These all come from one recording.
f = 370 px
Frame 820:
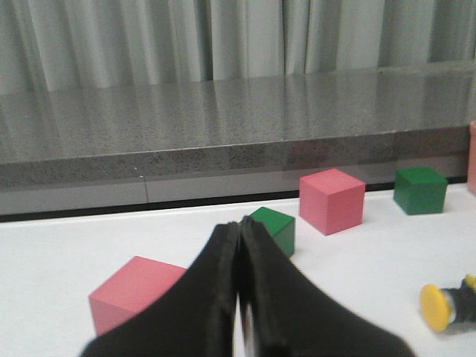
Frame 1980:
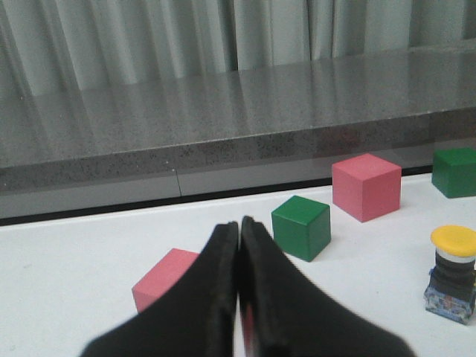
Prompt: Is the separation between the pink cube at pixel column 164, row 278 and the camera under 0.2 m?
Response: no

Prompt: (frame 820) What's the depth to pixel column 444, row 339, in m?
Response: 0.317 m

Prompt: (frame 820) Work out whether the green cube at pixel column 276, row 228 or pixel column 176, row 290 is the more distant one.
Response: the green cube at pixel column 276, row 228

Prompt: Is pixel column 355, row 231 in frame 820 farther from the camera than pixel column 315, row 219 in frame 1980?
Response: yes

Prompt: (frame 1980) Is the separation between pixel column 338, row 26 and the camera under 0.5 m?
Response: no

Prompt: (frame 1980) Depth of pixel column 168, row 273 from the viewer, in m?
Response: 0.306 m

